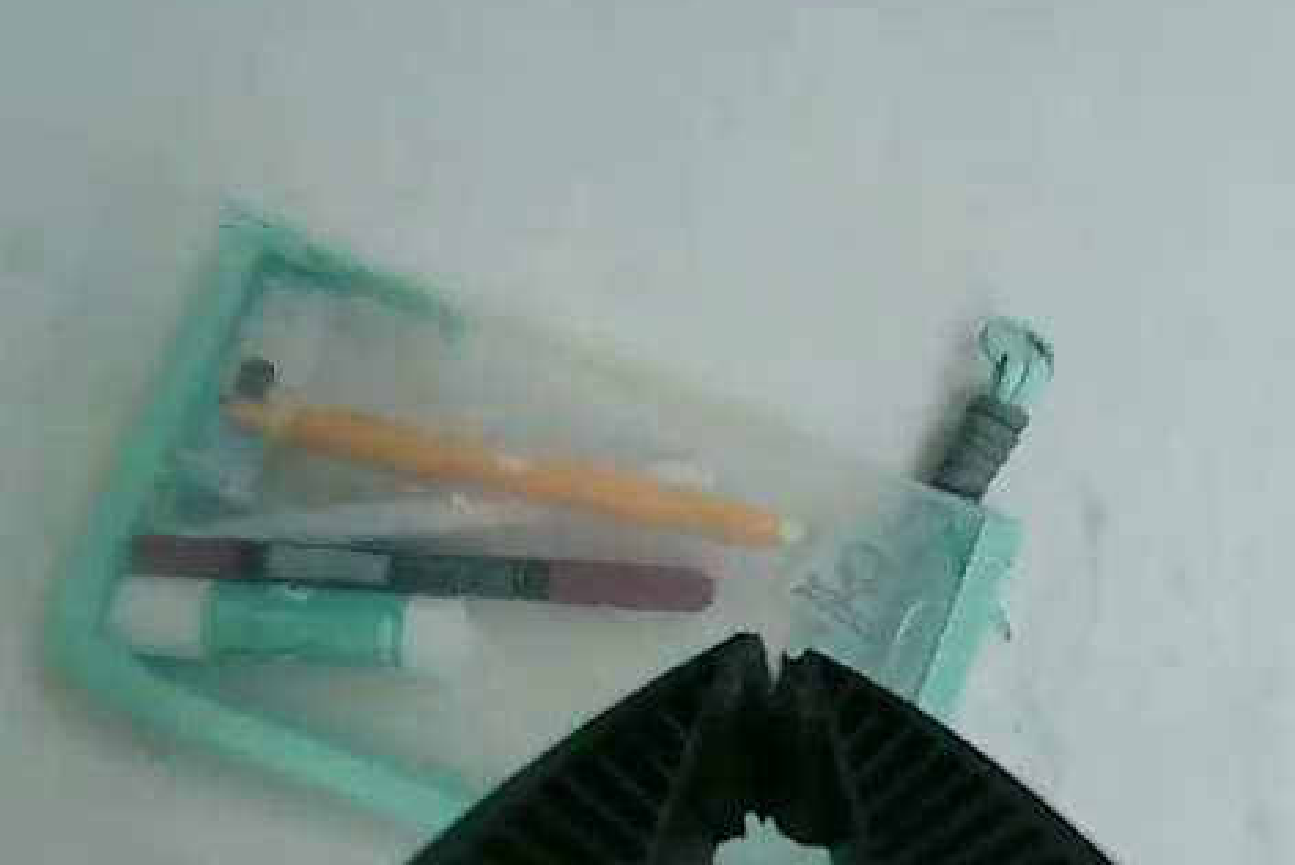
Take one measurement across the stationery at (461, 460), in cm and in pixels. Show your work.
Physical size ≈ 15.0 cm
Opposite edges: (230, 411), (794, 532)
Size in the image = √((794 − 230)² + (532 − 411)²) = 577 px
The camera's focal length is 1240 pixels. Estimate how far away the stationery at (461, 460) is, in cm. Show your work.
Depth = focal length × physical size ÷ size in the image = 1240 × 15.0 ÷ 577 = 32.2 cm
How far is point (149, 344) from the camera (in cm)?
33.5
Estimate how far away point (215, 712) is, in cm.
30.9
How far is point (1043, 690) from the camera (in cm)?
33.1
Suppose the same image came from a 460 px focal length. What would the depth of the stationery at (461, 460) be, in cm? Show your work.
Depth = focal length × physical size ÷ size in the image = 460 × 15.0 ÷ 577 = 12.0 cm
